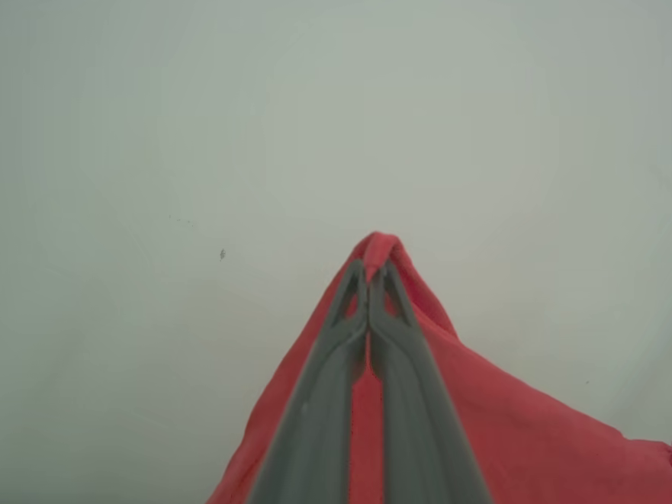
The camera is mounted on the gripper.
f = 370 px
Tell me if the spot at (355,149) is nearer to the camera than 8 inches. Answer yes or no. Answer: no
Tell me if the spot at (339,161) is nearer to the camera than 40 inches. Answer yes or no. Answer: yes
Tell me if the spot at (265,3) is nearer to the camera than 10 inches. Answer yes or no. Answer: no
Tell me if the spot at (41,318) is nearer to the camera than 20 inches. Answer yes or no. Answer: yes
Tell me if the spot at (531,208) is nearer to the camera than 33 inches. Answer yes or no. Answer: yes
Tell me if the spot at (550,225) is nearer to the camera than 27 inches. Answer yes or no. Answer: yes
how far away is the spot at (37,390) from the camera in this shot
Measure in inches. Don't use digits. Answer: twelve inches
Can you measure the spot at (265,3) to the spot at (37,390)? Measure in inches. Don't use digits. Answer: sixteen inches
